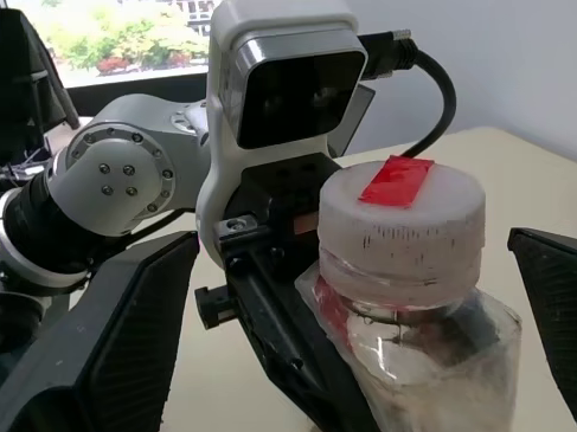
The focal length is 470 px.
Guess how far the spot at (x=87, y=163) is from the lens. A rough figure will do. Write numbers in words.
twenty-three centimetres

camera to the spot at (x=564, y=166) distance pls
A rough figure will do. Write numbers in words.
seventy-three centimetres

The spot at (x=209, y=88) or the spot at (x=257, y=31), farther from camera?
the spot at (x=209, y=88)

